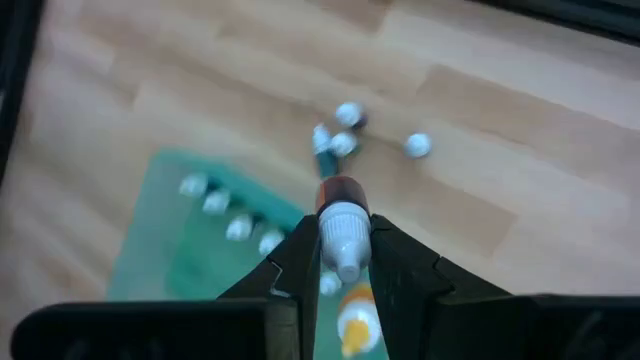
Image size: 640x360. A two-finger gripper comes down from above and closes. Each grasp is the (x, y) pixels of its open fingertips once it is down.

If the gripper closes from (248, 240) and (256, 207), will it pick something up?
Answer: Yes

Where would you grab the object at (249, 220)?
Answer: [[247, 249], [256, 198]]

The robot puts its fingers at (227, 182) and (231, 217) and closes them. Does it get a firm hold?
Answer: Yes

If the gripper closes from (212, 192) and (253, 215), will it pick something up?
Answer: No

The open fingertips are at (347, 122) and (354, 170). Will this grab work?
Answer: No

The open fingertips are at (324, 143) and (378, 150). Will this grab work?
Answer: Yes

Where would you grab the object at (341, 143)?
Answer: [[327, 137], [373, 155]]

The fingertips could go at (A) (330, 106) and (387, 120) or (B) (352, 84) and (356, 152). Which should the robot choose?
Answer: A

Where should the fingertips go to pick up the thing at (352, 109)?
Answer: [[326, 115], [388, 119]]

